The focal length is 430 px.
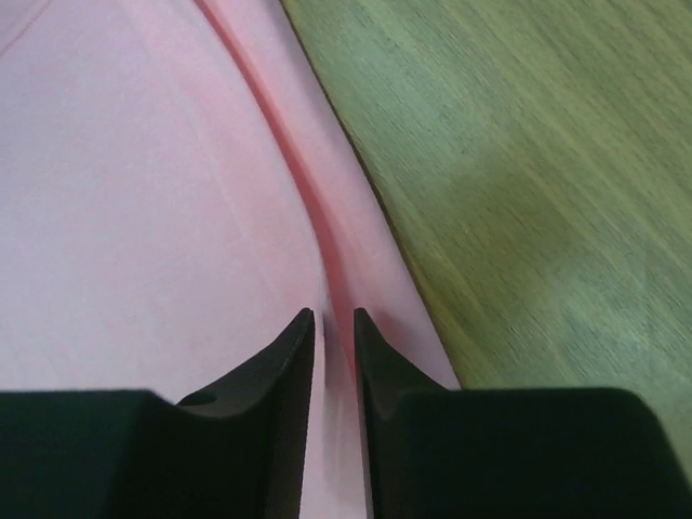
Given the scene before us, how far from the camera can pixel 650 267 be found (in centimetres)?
13.3

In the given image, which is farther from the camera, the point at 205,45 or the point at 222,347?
the point at 222,347

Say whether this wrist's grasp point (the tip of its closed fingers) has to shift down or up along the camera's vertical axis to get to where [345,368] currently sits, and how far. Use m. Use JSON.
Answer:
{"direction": "down", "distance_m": 0.023}

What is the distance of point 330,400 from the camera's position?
0.575 feet

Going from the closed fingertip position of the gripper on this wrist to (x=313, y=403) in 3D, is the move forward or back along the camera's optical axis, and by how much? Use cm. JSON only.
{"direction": "forward", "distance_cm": 3.0}

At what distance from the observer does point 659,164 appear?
12.8 centimetres

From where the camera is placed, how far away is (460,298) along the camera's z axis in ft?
0.504

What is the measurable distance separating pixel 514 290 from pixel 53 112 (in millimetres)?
215

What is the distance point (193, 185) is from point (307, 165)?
5.4 centimetres

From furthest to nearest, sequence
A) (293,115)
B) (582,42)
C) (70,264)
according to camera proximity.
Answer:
(70,264) > (293,115) > (582,42)

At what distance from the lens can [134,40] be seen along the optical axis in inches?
6.89

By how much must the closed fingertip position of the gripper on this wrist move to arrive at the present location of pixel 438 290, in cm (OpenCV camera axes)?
(3.8, -0.9, 0.6)

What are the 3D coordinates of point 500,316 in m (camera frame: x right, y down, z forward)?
(0.054, 0.019, 0.150)

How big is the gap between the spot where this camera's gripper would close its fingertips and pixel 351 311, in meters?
0.016

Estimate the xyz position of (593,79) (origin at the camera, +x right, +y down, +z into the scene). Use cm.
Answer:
(7.5, -5.6, 12.9)

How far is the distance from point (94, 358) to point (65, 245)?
0.191 ft

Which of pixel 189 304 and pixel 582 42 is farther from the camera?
pixel 189 304

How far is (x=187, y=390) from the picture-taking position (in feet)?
0.657

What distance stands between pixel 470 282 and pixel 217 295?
106mm

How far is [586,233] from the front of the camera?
137mm

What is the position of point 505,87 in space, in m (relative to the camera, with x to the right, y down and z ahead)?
(0.051, -0.057, 0.137)

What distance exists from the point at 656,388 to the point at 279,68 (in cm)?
17.1

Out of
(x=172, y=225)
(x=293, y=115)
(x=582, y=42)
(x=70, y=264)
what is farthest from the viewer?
(x=70, y=264)

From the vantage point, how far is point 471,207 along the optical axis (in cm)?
14.7

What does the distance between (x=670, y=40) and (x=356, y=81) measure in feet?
0.311

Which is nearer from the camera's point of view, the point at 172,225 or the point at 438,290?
the point at 438,290

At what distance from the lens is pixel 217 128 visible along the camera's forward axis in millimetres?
170
